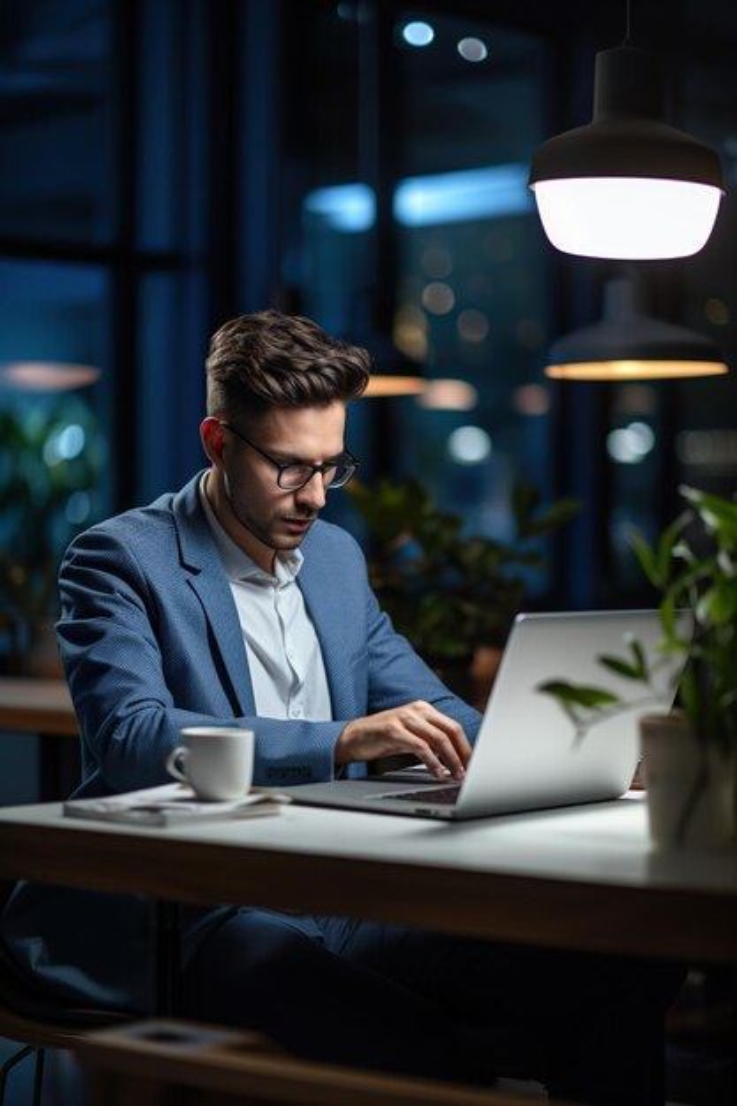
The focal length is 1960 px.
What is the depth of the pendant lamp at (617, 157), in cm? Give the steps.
Edges: (626, 45), (626, 262)
Real span ~ 32.1 cm
Apparent span = 262 - 45 = 217 px
Distance = focal length * real span / apparent span = 1960 * 32.1 / 217 = 289.9 cm
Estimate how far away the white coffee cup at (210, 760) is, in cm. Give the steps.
Edges: (166, 765), (254, 765)
Real span ~ 10.3 cm
Apparent span = 254 - 166 = 88 px
Distance = focal length * real span / apparent span = 1960 * 10.3 / 88 = 229.4 cm
